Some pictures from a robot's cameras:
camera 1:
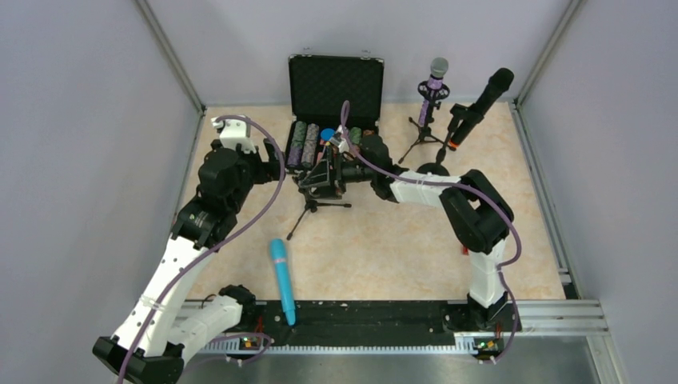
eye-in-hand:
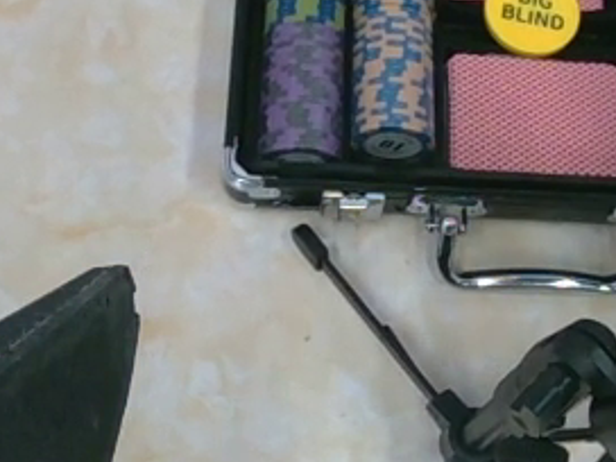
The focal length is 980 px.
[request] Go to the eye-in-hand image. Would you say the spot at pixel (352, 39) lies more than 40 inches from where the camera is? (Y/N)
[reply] N.
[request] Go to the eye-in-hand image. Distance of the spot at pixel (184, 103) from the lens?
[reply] About 19.5 inches.
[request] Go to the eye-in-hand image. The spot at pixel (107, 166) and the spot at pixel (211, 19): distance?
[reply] About 3.8 inches.
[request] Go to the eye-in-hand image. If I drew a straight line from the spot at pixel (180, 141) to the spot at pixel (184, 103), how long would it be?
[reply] About 0.9 inches.
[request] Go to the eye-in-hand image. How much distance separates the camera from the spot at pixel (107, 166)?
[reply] About 19.0 inches.
